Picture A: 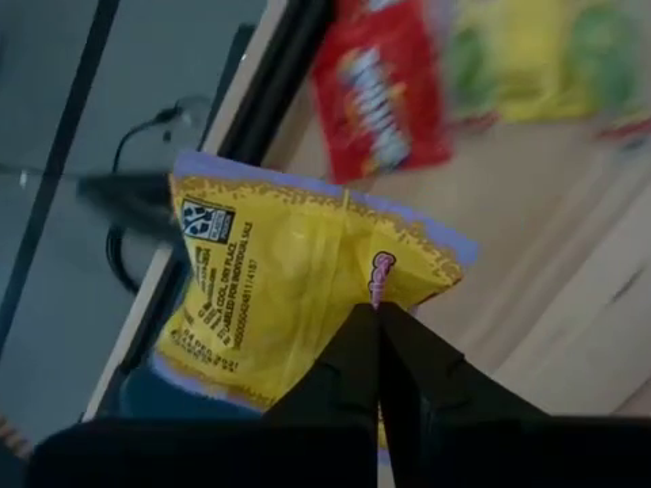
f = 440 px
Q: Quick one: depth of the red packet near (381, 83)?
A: About 22.5 cm.
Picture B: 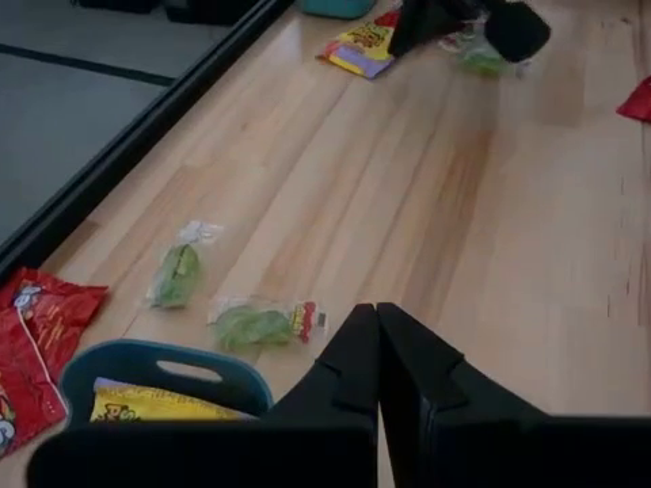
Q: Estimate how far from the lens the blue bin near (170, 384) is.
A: I'd estimate 20.8 cm.
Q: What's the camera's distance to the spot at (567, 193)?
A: 32.0 cm.
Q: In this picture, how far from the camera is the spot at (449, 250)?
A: 29.6 cm or so.
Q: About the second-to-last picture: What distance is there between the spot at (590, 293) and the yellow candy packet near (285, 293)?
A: They're about 18.3 cm apart.
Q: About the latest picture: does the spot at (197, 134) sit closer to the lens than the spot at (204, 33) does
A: Yes.
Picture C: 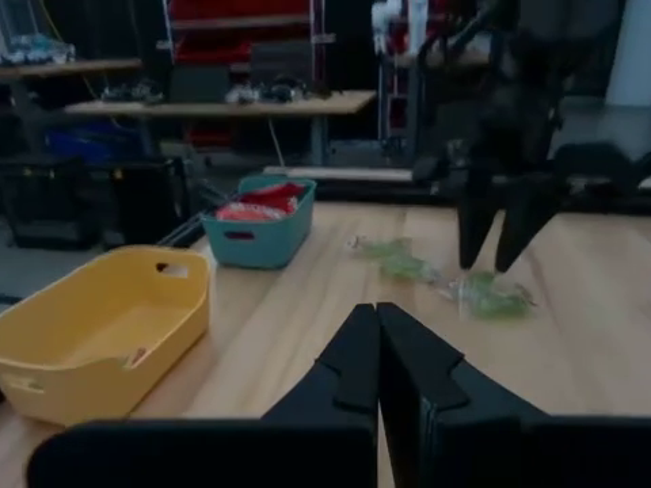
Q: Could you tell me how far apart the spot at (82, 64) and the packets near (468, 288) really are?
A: 360.0 cm
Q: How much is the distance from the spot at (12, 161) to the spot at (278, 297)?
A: Roughly 274.2 cm in a straight line.
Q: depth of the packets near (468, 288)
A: It's 41.8 cm away.
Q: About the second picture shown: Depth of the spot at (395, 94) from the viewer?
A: Its depth is about 41.0 cm.
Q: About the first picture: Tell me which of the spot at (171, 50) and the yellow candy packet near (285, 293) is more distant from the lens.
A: The more distant is the spot at (171, 50).
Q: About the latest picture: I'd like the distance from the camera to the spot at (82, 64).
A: 316.8 cm, roughly.
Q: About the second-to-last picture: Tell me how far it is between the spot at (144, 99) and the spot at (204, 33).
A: approx 59.5 cm
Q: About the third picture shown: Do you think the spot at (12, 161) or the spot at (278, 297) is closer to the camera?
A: That's the spot at (278, 297).
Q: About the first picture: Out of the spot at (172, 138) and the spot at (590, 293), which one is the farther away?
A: The farther one is the spot at (172, 138).
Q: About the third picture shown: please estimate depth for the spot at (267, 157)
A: It's 291.8 cm away.
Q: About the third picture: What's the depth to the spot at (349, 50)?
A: The camera is 327.9 cm from the spot at (349, 50).
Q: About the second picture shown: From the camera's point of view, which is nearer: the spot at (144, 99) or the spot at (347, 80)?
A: The spot at (347, 80) is closer to the camera.
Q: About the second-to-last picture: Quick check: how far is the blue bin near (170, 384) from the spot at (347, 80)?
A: It's about 33.1 cm.
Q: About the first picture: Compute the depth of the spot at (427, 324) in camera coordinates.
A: The spot at (427, 324) sits about 24.9 cm away.
